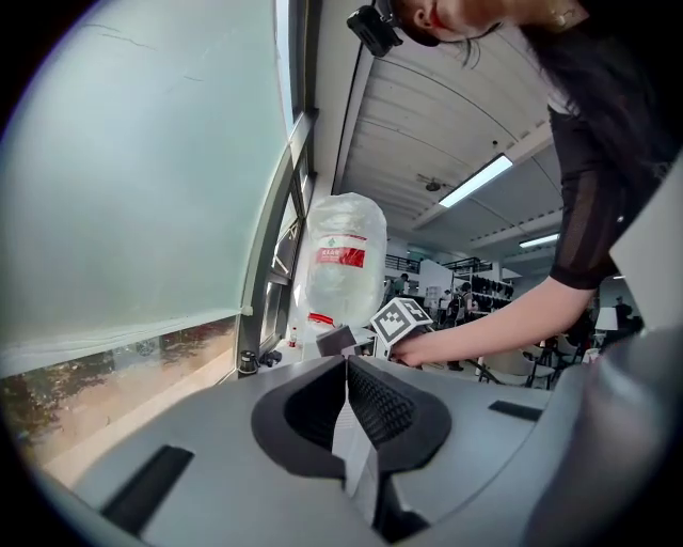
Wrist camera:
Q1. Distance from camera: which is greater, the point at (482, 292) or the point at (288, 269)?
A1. the point at (482, 292)

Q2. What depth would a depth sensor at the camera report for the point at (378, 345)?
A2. 0.27 m

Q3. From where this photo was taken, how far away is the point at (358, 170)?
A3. 2.27 m

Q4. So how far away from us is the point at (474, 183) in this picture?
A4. 1.52 m

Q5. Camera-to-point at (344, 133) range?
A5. 1.46 m

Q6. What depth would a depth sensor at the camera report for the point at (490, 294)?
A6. 3.20 m

